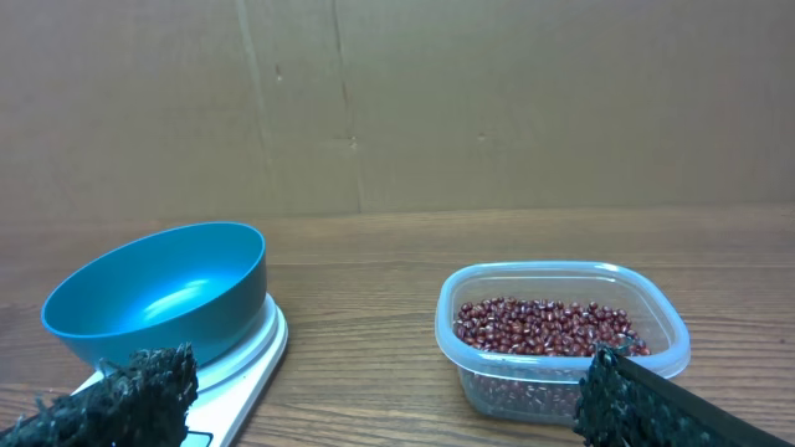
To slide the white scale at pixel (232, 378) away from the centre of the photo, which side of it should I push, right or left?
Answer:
Right.
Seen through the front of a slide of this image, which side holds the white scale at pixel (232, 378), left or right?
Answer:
Left.
